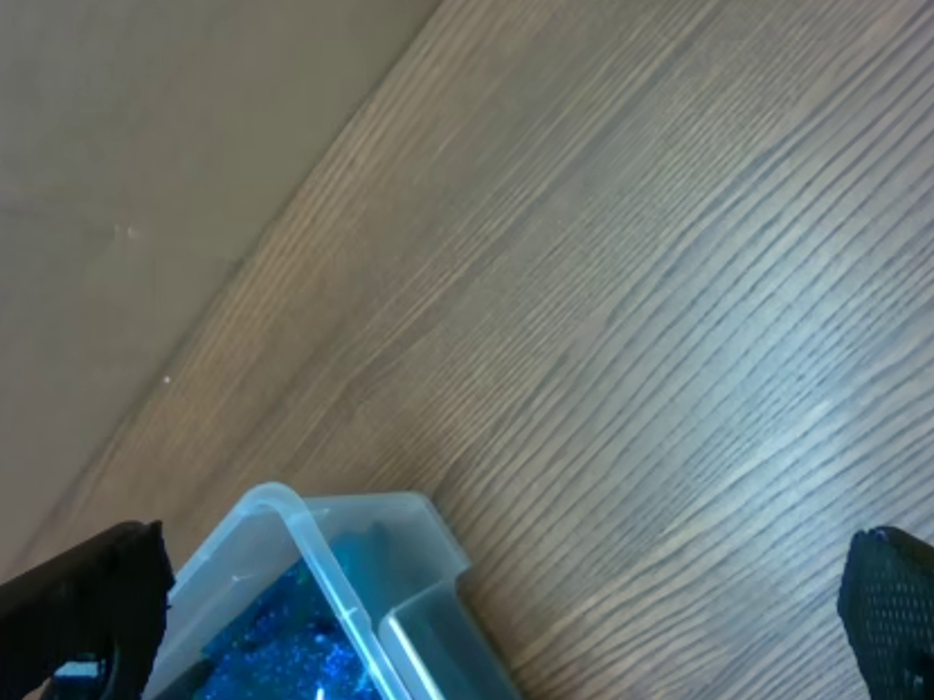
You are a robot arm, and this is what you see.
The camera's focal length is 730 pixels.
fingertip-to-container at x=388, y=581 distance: 35.5 centimetres
